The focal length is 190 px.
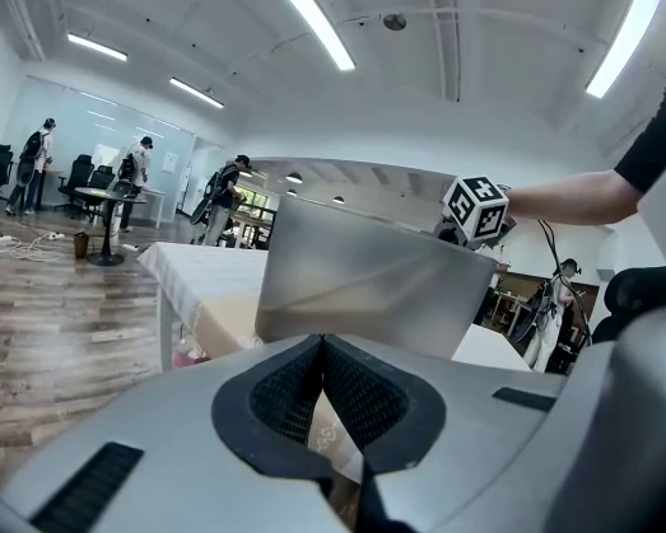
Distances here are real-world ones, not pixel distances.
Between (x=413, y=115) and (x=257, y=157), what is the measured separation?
158.87 inches

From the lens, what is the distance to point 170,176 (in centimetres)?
405.1

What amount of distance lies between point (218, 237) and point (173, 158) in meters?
3.640

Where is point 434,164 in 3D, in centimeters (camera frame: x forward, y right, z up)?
(272.8, 171.4, 163.8)

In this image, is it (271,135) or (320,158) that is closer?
(320,158)

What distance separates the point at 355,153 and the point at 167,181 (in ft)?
17.243

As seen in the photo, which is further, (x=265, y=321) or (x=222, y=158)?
(x=222, y=158)

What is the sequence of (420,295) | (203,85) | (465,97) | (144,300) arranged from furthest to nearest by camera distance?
(203,85) > (465,97) > (144,300) > (420,295)

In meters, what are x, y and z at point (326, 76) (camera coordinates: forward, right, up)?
(2.852, -0.068, 3.870)

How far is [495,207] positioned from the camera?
0.741ft

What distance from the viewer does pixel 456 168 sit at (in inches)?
101.49

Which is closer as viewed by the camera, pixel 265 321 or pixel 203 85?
pixel 265 321

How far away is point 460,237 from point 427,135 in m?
3.488

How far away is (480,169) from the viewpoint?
7.852 ft

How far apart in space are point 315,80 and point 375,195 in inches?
142.53

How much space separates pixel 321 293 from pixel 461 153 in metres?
3.570

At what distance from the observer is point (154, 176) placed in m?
3.677

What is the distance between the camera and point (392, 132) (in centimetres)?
294.5

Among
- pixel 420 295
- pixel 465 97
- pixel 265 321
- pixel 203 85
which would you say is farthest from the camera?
pixel 203 85

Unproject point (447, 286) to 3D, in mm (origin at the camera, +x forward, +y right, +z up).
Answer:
(236, 150, -29)

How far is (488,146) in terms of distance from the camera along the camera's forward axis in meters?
2.261

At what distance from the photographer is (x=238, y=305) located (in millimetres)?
415

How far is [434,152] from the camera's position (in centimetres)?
268.7
